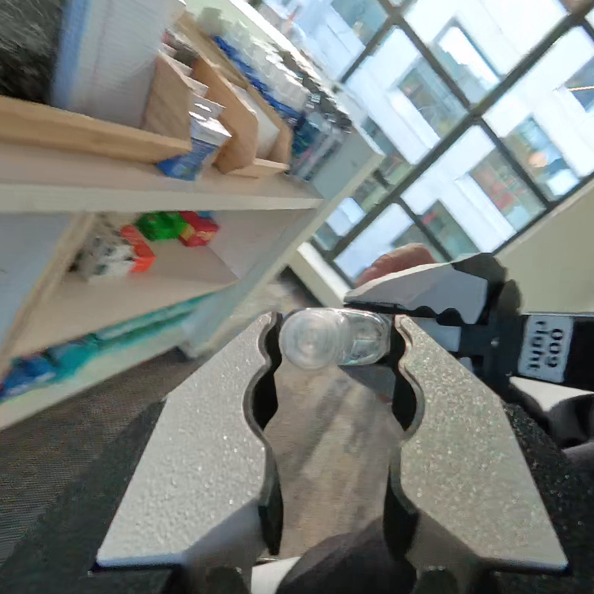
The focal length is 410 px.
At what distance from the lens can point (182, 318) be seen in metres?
1.586

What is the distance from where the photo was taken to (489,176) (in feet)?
8.807

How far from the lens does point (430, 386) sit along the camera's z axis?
0.311 feet

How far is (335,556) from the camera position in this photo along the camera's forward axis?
0.298 m

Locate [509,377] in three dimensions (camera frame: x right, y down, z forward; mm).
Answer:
(136, 53, 241)

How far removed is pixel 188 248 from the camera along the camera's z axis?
1.448m

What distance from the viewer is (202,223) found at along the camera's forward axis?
1449 mm

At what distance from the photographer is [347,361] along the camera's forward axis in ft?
0.429

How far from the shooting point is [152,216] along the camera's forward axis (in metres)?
1.334

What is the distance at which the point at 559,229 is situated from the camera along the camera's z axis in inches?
96.31

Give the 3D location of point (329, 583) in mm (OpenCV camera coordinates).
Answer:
(26, 225, 283)

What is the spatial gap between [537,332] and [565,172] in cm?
284.1

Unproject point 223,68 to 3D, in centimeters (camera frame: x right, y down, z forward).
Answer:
(-14.1, -45.1, 94.1)
